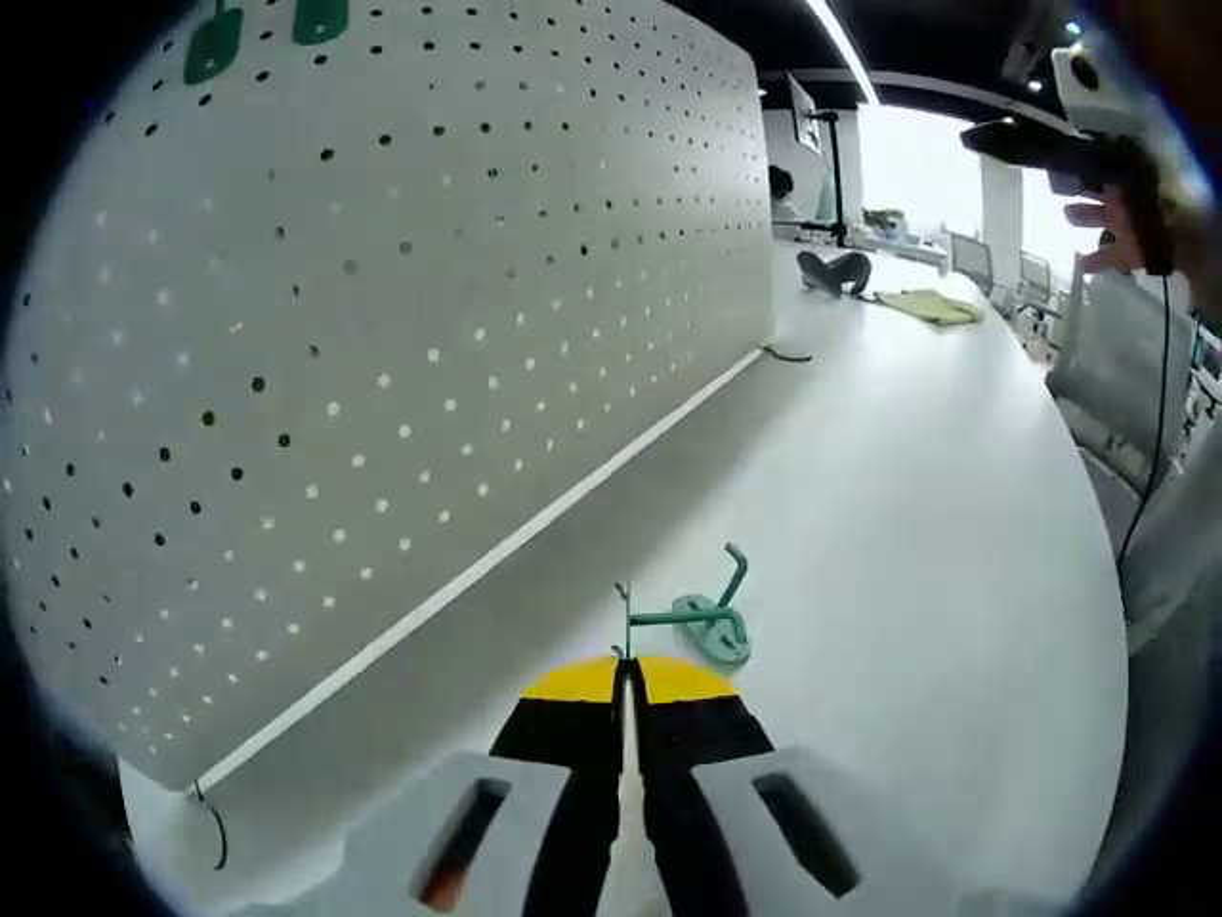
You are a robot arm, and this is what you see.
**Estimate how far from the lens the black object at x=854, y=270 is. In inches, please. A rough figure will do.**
26 inches

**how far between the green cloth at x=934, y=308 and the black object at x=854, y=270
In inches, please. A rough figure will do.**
7 inches

